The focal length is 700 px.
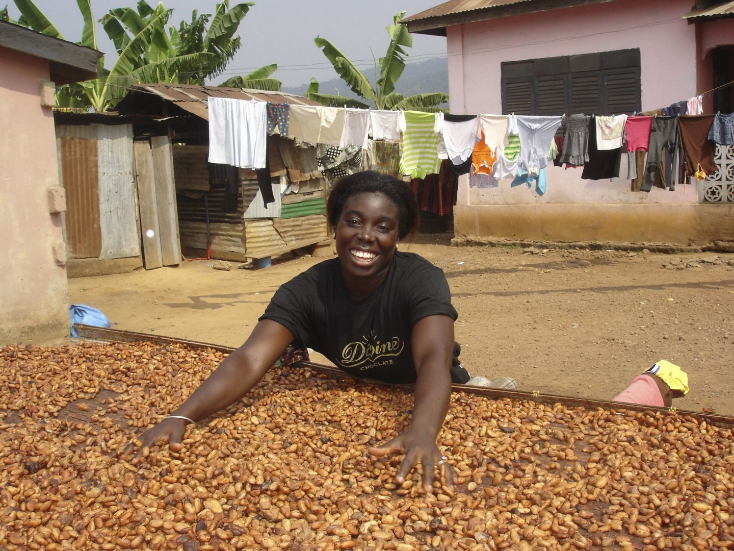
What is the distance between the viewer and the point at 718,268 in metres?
8.90

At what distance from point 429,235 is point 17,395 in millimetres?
11079

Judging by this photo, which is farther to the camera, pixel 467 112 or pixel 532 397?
pixel 467 112

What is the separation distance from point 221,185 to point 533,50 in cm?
534

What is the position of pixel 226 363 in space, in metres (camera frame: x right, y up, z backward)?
(-0.54, -0.34, -2.66)

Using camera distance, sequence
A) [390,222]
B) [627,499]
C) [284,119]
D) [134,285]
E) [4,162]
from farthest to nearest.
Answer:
[134,285] > [284,119] > [4,162] > [390,222] > [627,499]

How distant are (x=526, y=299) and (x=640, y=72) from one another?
4457 millimetres

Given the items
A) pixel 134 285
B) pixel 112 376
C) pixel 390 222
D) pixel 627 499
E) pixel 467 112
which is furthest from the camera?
pixel 467 112

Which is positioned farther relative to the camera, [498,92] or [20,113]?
[498,92]

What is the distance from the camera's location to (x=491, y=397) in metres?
2.80

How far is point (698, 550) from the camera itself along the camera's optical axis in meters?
1.70

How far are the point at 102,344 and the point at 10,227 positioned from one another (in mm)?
2036

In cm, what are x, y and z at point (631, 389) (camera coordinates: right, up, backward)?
(117, -50, -307)

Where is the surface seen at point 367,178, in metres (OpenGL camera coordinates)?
(0.00, 0.39, -2.81)

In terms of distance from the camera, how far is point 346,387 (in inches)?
118

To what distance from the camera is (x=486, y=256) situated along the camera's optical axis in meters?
11.0

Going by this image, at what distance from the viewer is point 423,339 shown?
250 centimetres

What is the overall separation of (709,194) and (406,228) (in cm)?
845

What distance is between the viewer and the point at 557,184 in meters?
11.0

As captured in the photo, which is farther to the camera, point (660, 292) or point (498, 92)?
point (498, 92)

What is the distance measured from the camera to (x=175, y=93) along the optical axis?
10387 millimetres

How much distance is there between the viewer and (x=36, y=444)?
8.18ft

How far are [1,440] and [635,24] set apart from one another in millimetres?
9959
